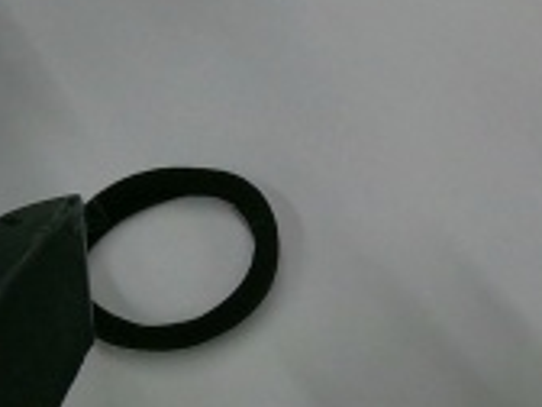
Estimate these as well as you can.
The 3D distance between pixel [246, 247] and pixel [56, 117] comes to 6.5 centimeters.
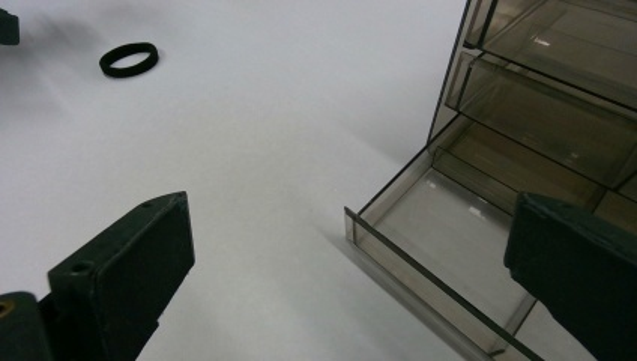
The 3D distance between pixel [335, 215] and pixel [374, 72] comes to 12.8 centimeters.
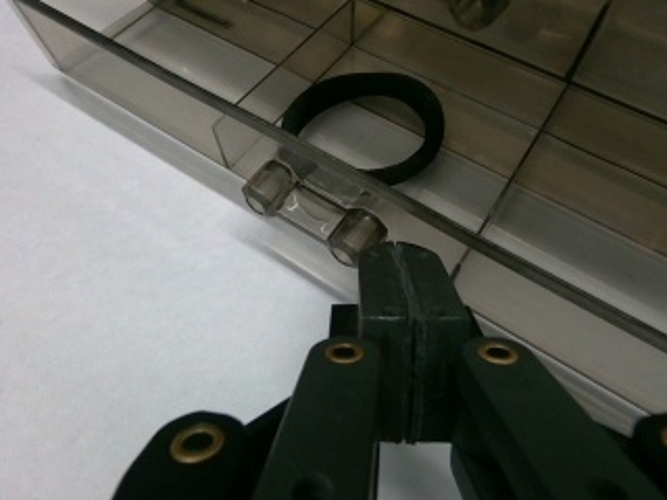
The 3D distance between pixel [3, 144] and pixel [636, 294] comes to 19.2 centimeters.
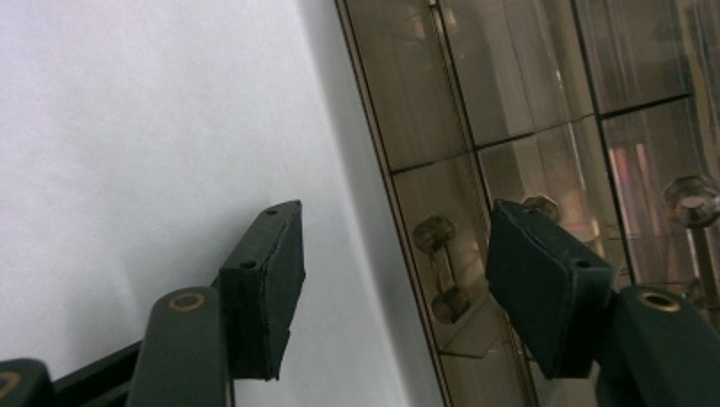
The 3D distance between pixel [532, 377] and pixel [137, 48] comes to 14.7 centimeters.
